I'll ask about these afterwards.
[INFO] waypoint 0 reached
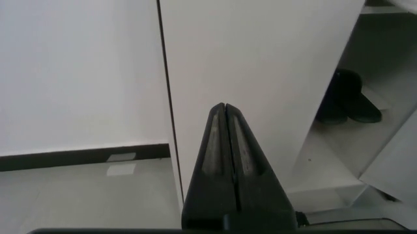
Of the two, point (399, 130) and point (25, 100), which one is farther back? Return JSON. {"answer": "point (25, 100)"}
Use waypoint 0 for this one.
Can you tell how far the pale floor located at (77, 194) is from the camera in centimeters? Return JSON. {"answer_cm": 69.4}
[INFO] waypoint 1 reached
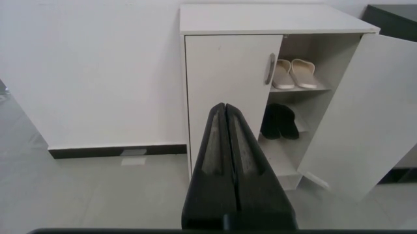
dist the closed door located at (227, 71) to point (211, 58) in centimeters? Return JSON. {"answer_cm": 6.5}
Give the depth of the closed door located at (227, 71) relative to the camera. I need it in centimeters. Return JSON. {"answer_cm": 62.1}
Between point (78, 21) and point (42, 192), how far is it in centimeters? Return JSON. {"answer_cm": 82.0}
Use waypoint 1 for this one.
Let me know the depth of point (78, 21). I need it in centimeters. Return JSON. {"answer_cm": 73.7}
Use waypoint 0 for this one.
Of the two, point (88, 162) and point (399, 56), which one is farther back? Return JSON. {"answer": "point (88, 162)"}
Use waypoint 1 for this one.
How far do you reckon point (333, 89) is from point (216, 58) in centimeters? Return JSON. {"answer_cm": 45.4}
